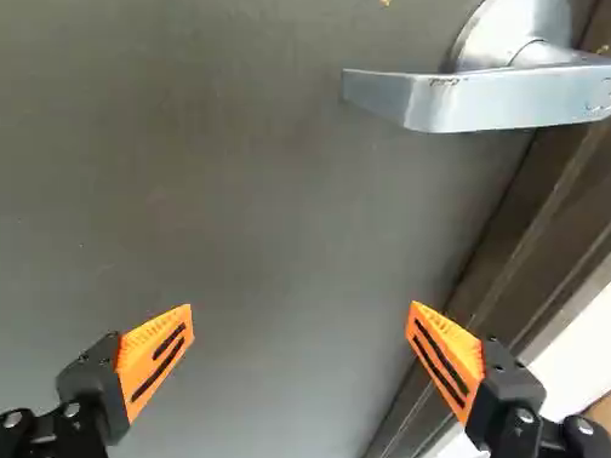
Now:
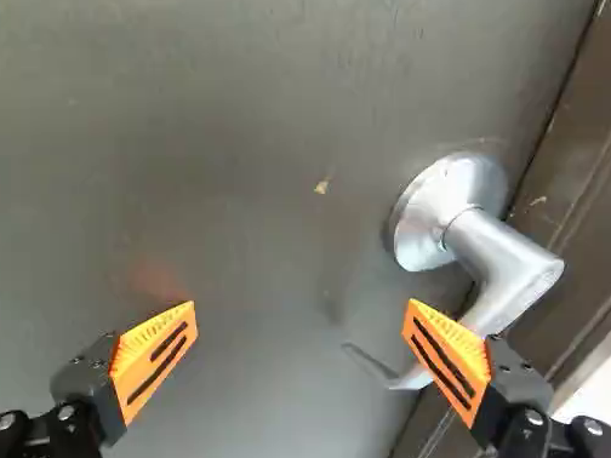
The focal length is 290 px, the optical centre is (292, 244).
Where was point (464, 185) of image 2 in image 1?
[527, 18]
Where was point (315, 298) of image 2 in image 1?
[363, 152]
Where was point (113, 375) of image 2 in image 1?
moved
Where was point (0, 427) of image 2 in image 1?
on the gripper
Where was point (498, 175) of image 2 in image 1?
[564, 10]
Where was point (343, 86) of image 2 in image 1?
out of view
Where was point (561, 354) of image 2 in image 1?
out of view
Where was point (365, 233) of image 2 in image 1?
[421, 72]
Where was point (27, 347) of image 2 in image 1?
[90, 160]
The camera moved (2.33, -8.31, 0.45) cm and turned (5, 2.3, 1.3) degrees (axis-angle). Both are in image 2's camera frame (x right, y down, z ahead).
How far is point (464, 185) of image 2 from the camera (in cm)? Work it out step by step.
Match in image 1: (527, 18)
Lens distortion: too large to triangulate
Depth: about 17.1 cm
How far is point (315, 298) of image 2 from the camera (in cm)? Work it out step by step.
Match in image 1: (363, 152)
Lens distortion: small
Without the rotation = (363, 152) rotated by (-5, -2.3, -1.3) degrees = (348, 178)
Parallax in y = 178 - 298 = -120 px
Pixels from centre = 178 - 244 = -66 px
Depth = (focal length * move down - pixels from centre * move ahead) / parallax = (290 * (-8.31) - (-66) * 0.45) / (-120) = (-2409.9 - (-29.7)) / (-120) = -2380.2 / (-120) = 19.8 cm
